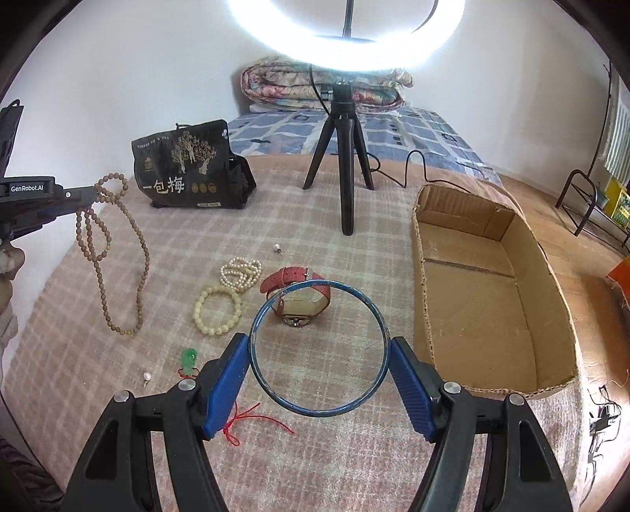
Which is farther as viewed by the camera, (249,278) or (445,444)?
(249,278)

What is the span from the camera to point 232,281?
10.56 inches

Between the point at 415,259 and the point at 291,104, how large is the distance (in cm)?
100.4

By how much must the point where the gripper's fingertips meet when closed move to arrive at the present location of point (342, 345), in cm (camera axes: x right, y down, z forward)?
(2.3, 2.9, 8.6)

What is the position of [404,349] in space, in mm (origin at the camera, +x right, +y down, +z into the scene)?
(37, 32, 95)

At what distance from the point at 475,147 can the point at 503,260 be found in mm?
1495

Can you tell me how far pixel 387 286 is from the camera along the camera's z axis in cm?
25.8

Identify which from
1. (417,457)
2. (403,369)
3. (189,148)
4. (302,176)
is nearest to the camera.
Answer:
(403,369)

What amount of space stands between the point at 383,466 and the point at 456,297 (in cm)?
18.8

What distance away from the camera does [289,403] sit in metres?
0.100

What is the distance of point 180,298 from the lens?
0.252 m

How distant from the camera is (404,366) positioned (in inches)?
3.43

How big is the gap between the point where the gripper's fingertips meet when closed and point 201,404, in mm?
77

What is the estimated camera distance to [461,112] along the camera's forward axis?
3.529 ft

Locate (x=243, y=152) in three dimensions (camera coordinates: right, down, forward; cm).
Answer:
(-19.0, -31.5, 55.5)

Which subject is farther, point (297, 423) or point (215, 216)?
point (215, 216)

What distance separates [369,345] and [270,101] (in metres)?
1.100

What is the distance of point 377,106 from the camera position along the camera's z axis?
0.847m

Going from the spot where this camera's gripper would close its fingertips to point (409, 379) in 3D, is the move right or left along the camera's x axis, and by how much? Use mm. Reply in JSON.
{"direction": "right", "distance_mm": 34}

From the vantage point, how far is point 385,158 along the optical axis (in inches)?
20.54

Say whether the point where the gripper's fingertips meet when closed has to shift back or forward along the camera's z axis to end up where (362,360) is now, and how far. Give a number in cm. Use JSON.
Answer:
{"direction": "forward", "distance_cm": 7.5}

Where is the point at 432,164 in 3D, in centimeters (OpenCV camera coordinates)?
(28.6, -26.9, 50.8)

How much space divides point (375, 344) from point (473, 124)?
1.664 meters

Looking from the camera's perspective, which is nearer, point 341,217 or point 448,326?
point 448,326

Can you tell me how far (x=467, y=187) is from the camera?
1.347 feet

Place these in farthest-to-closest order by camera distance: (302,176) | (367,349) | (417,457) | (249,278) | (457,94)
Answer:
(457,94) > (302,176) > (249,278) > (367,349) > (417,457)

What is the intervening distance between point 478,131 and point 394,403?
1.724 metres
